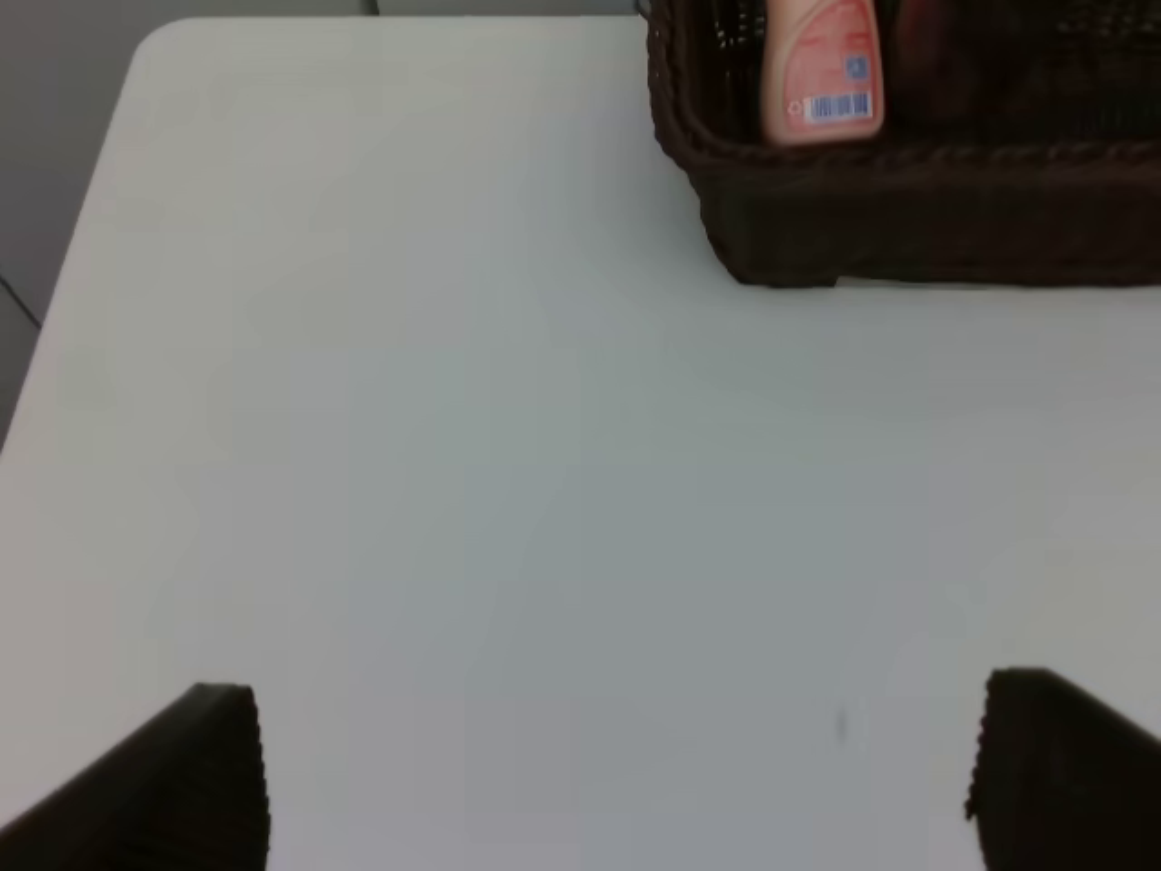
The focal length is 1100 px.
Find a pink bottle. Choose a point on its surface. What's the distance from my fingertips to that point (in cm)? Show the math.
Where the fingertips would meet: at (620, 710), depth ≈ 12.4 cm
Pink bottle: at (824, 68), depth ≈ 48.3 cm
Ahead = object depth − fingertip depth = 48.3 − 12.4 = 35.9 cm
Right of the fingertips ≈ 9.9 cm
Down from the fingertips ≈ -19.3 cm
Total distance = √(ahead² + right² + down²) = √(35.9² + 9.9² + (-19.3)²) = 41.9 cm
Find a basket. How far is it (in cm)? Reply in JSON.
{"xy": [1038, 191], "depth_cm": 40.9}
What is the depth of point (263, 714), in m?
0.405
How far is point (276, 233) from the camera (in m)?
0.519
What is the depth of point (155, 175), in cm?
53.9
